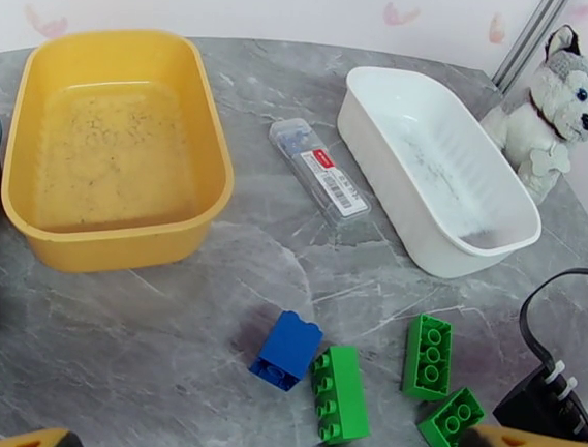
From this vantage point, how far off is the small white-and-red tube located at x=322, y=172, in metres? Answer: ~0.396 metres
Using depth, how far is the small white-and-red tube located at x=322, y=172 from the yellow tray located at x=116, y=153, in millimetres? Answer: ~187 millimetres
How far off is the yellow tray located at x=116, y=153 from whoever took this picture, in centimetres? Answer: ~35.7 centimetres
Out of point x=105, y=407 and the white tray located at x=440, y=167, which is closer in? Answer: point x=105, y=407
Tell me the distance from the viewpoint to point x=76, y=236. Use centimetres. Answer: ~23.5 centimetres
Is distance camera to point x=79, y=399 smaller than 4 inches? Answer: no
